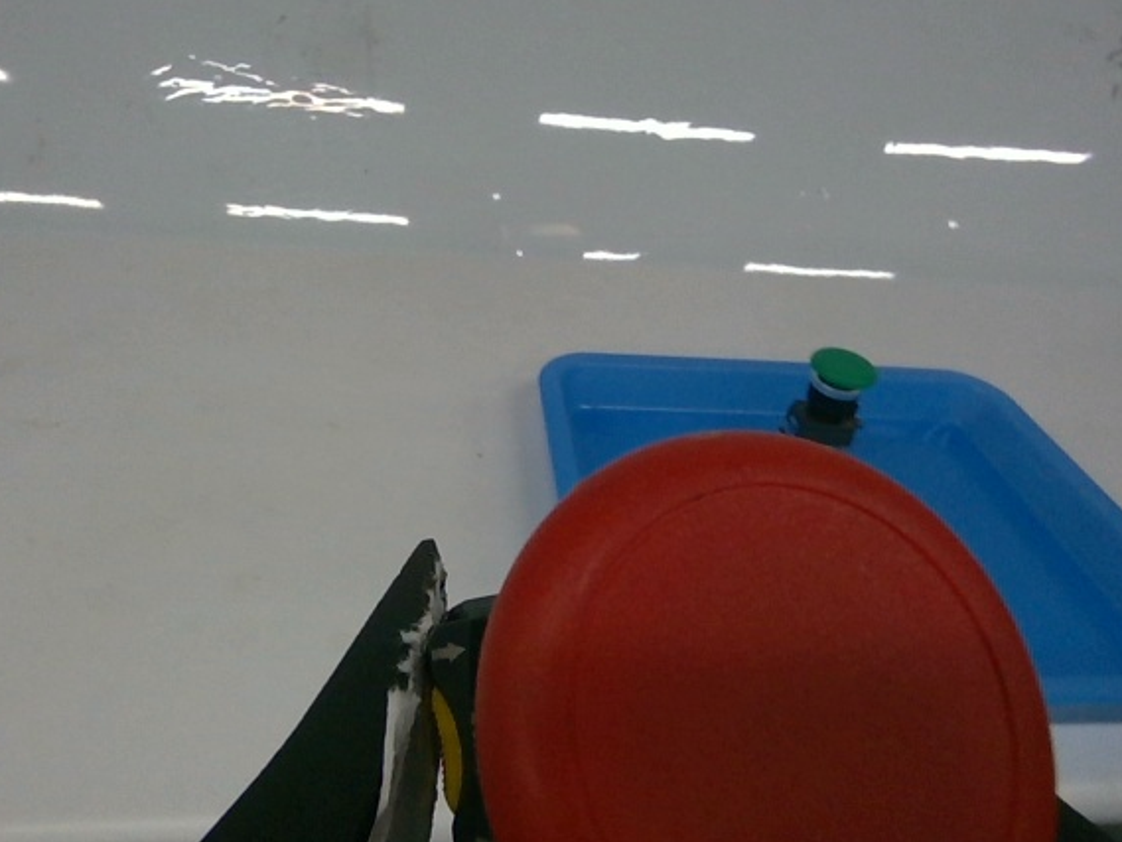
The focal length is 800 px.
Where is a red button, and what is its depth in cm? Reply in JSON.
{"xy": [766, 651], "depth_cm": 5.8}
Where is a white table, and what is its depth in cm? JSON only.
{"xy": [176, 491], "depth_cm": 43.9}
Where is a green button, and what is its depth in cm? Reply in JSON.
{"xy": [841, 377], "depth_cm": 45.8}
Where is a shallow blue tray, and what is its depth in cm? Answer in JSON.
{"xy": [669, 395], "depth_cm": 53.5}
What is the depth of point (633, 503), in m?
0.067
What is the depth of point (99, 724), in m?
0.328
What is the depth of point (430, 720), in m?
0.077
